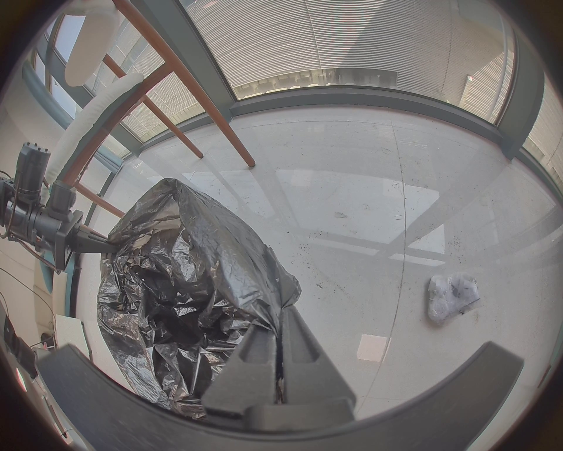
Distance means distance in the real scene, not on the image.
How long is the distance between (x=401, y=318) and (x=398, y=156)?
0.447 metres

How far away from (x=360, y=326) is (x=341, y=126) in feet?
2.063

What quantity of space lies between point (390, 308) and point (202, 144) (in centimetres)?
100.9

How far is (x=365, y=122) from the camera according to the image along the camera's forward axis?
0.464m

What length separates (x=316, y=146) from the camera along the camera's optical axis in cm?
47.0

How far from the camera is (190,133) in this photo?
33.68 inches

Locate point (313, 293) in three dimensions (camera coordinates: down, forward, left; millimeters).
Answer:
(146, 309, -69)

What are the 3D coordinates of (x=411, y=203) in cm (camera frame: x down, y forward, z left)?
(-5.8, 31.5, -33.6)

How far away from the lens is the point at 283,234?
1.245 ft

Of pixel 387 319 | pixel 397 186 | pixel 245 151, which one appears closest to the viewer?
pixel 387 319

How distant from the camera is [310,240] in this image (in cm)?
35.6

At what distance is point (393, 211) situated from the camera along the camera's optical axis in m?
0.322

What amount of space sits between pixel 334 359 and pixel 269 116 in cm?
91.6

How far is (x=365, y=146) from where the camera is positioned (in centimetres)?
42.1

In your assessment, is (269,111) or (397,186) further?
(269,111)

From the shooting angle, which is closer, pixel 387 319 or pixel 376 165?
pixel 387 319

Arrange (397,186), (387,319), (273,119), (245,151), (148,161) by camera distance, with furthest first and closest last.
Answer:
(148,161) → (273,119) → (245,151) → (397,186) → (387,319)

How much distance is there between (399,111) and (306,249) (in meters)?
0.714

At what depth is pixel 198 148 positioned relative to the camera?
2.269 feet

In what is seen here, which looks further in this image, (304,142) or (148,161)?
(148,161)

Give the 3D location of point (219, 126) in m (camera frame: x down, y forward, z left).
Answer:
(-0.269, 0.345, 0.166)

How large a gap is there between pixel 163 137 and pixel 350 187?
5.057ft

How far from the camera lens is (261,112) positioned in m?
0.683
